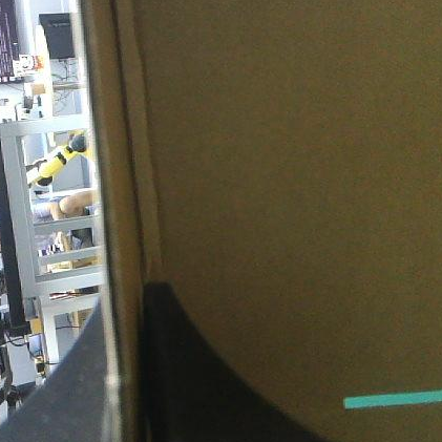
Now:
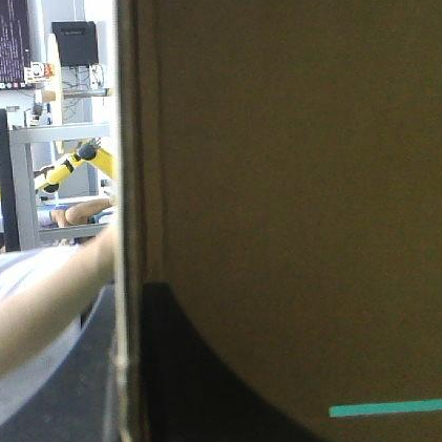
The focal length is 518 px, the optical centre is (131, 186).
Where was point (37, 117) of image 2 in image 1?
[28, 110]
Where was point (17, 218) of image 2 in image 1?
[11, 214]
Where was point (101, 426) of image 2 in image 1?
on the gripper
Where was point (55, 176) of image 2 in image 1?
[48, 170]
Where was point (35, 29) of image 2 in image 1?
[22, 22]
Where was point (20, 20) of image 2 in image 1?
[7, 13]
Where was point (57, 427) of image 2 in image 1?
on the gripper
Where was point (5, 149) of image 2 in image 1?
out of view
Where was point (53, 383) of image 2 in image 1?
on the gripper
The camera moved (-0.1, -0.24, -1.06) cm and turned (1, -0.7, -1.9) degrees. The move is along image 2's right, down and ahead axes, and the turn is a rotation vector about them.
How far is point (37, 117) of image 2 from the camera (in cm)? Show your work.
Match in image 1: (28, 110)
Lens distortion: small
Without the rotation = (28, 110) rotated by (-1, 0.7, 1.9) degrees = (37, 116)
Disparity in y = 116 - 117 = -1 px, too small to triangulate
Depth by eye ≈ 353.0 cm
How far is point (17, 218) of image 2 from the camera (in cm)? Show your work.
Match in image 1: (11, 214)
Lens distortion: small
Without the rotation = (11, 214) rotated by (-1, 0.7, 1.9) degrees = (17, 219)
Disparity in y = 219 - 218 = 1 px, too small to triangulate
Depth by eye ≈ 150.9 cm
